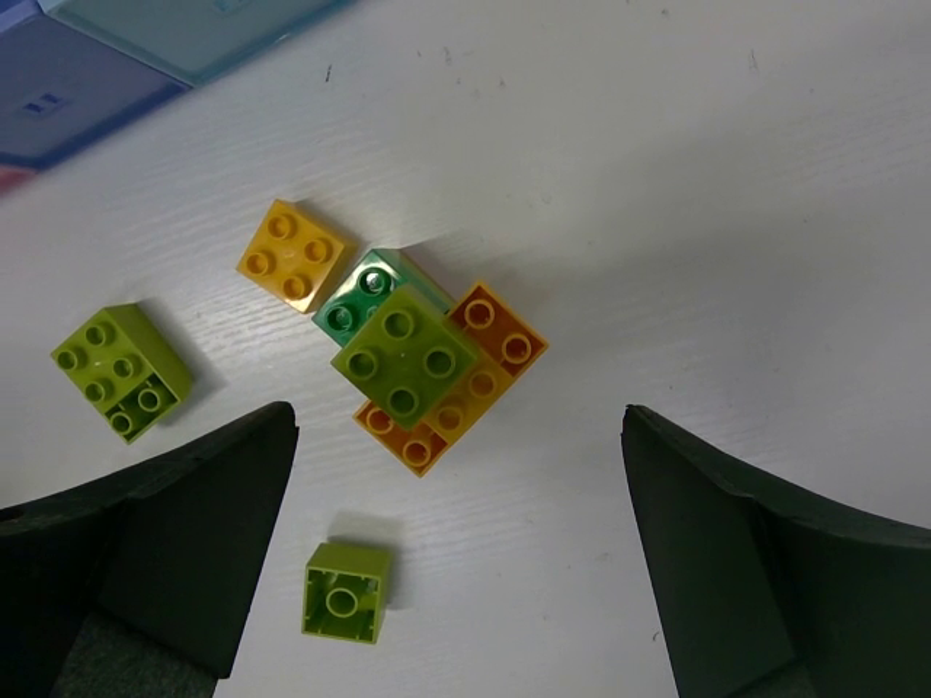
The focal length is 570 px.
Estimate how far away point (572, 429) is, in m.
0.236
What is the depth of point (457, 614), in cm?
25.3
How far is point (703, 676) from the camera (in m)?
0.096
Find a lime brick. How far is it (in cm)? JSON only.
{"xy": [118, 359], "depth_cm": 22.0}
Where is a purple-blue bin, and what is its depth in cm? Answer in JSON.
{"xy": [73, 90], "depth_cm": 19.1}
